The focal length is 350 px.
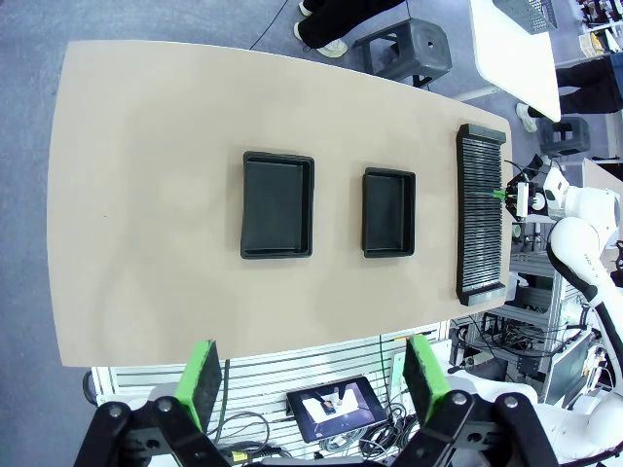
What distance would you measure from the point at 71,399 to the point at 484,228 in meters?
1.763

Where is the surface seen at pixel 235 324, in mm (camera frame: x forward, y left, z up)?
(644, 145, -164)

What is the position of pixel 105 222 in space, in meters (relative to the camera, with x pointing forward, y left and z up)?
(0.528, 0.351, 0.027)

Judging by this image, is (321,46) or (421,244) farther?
(321,46)

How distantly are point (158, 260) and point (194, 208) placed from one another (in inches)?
4.37

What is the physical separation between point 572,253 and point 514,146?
2.223 metres

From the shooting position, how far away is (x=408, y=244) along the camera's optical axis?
2.550 ft

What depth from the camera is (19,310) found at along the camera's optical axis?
109.3cm

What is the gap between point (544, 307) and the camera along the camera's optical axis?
185.1 centimetres

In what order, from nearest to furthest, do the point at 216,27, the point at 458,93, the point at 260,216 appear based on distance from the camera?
the point at 260,216, the point at 216,27, the point at 458,93

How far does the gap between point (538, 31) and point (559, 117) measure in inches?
14.63

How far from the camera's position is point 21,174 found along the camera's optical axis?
106.5 cm

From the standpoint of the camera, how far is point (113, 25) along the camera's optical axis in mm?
1151

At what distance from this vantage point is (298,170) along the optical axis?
67.0 centimetres

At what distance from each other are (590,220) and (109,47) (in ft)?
3.356

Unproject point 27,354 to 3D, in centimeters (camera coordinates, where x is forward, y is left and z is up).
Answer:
(110.8, 123.7, -50.9)

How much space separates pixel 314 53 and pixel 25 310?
1.783 m

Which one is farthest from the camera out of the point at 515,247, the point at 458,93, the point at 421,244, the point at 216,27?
the point at 515,247

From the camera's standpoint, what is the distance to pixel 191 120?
1.886ft

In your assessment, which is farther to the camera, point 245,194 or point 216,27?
point 216,27

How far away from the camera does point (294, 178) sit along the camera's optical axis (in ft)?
2.192

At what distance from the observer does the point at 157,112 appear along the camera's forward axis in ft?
1.797

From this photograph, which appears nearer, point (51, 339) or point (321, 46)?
point (51, 339)
